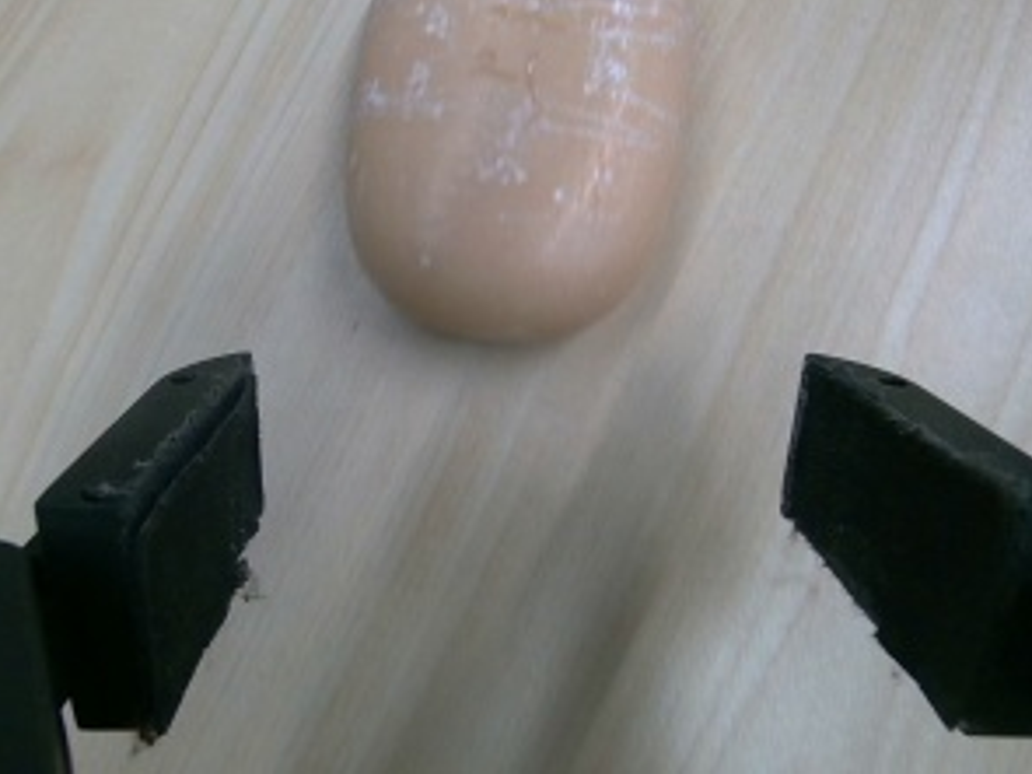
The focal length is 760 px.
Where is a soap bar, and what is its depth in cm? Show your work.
Location: (522, 78)
Opposite edges: (351, 138), (680, 138)
Size in pixels = 680 - 351 = 329 px
Real size ~ 5.5 cm
Depth = focal length * real size / size in pixels = 760 * 5.5 / 329 = 12.7 cm
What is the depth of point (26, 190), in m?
0.156
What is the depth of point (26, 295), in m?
0.152
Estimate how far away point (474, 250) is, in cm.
12.0
